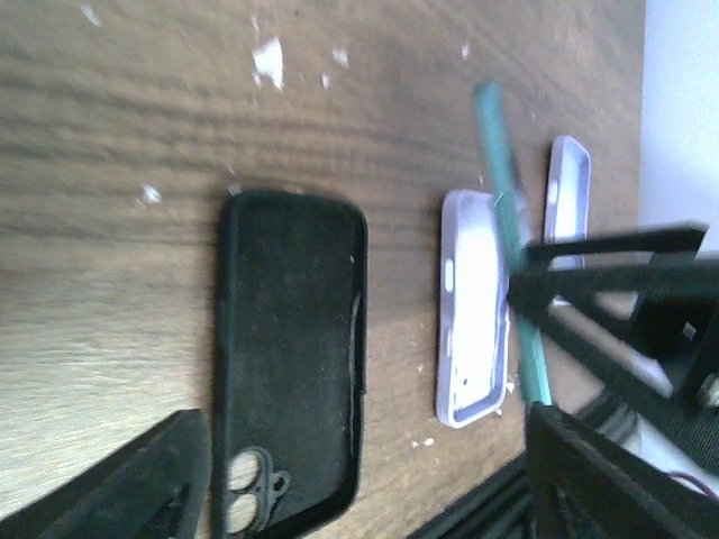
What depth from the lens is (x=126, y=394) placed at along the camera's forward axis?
5.92 inches

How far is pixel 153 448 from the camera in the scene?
0.072 metres

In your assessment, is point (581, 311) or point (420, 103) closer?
point (581, 311)

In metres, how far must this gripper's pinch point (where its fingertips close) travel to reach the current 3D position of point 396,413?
0.169

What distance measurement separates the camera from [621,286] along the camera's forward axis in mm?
130

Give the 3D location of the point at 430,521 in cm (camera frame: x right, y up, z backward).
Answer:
(4.4, -16.4, -28.8)

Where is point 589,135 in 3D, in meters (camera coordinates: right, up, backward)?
(0.241, 0.148, -0.466)

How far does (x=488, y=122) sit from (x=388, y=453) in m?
0.189

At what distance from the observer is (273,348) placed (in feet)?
0.616

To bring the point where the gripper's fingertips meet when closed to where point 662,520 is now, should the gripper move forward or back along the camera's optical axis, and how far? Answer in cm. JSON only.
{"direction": "back", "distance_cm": 4.3}

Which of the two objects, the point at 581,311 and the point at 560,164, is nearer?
the point at 581,311

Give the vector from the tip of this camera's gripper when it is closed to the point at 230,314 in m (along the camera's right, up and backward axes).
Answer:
(-0.053, 0.018, -0.078)

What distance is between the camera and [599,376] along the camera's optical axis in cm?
13.4

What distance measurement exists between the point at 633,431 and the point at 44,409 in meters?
0.719

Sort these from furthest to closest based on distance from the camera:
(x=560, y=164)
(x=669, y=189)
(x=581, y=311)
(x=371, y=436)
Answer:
(x=669, y=189) > (x=560, y=164) > (x=371, y=436) > (x=581, y=311)

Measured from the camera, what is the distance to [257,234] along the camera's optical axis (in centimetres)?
18.0

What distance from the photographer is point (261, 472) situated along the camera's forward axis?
0.616 feet

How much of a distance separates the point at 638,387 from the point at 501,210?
68 millimetres

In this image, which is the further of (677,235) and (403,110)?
(403,110)

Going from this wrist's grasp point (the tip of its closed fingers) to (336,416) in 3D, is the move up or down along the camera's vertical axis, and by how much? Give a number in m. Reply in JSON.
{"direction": "down", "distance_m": 0.036}

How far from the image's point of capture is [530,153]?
0.368 metres

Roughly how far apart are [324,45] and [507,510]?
1.220 ft

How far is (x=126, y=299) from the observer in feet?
0.489

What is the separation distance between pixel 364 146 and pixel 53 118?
0.136 metres

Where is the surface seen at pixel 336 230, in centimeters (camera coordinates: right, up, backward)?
(-1.3, 2.0, -21.0)

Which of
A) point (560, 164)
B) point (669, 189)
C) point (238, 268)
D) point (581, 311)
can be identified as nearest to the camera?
point (238, 268)

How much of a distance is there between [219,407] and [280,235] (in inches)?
2.89
